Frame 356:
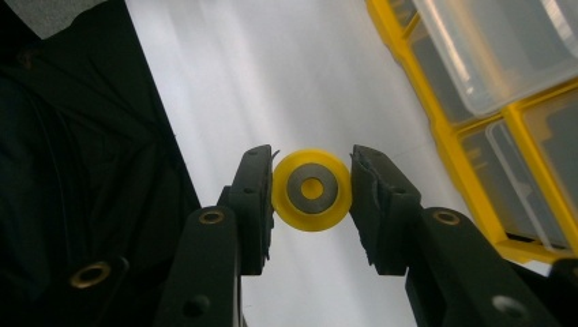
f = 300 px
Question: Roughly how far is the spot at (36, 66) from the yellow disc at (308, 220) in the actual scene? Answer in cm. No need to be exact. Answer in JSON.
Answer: {"estimate_cm": 51}

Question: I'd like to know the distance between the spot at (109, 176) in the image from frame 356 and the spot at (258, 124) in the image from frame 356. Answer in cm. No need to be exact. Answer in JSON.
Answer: {"estimate_cm": 21}

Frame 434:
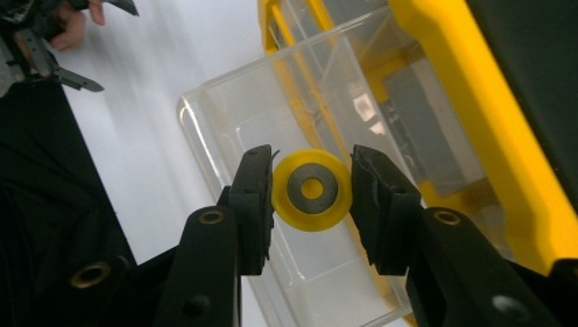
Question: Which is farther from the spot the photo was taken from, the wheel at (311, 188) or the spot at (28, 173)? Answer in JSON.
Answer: {"estimate": "spot at (28, 173)"}

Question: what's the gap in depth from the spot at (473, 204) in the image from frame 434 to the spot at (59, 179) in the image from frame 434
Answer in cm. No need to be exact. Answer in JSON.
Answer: {"estimate_cm": 23}

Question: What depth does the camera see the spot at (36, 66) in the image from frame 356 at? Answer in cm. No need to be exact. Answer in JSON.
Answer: {"estimate_cm": 41}

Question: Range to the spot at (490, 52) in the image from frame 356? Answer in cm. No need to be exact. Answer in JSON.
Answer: {"estimate_cm": 22}

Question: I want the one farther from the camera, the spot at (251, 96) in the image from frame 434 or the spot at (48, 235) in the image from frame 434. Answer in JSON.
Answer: {"estimate": "spot at (48, 235) in the image from frame 434"}

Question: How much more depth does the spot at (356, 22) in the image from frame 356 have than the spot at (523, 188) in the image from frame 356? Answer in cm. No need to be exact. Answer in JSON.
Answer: {"estimate_cm": 12}

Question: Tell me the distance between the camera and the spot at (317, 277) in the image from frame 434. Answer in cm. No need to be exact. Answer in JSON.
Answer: {"estimate_cm": 41}

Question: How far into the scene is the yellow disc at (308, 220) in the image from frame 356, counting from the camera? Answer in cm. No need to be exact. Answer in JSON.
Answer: {"estimate_cm": 9}

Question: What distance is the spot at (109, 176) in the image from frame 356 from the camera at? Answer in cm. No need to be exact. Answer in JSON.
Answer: {"estimate_cm": 39}

